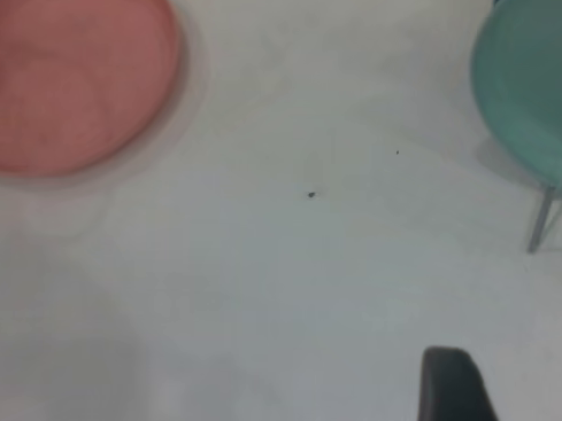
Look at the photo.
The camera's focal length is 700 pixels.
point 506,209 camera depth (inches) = 17.6
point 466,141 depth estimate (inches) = 18.7
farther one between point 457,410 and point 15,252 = point 15,252
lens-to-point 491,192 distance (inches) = 17.9
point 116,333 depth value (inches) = 18.2
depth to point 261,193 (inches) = 19.3
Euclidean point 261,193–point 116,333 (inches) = 5.4
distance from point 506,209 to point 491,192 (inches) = 0.6
